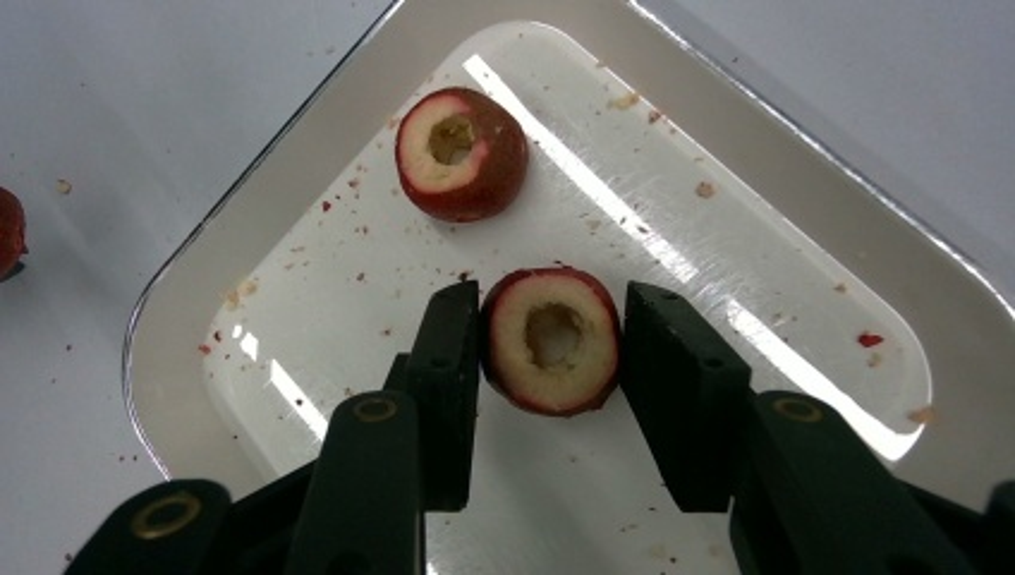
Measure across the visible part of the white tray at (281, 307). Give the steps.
Real span ≈ 16.0 cm
Edges: (184, 245), (952, 256)
Span in pixels = √((952 - 184)² + (256 - 245)²) = 768 px
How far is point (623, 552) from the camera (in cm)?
11.0
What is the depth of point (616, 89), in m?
0.120
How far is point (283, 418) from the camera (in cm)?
13.4
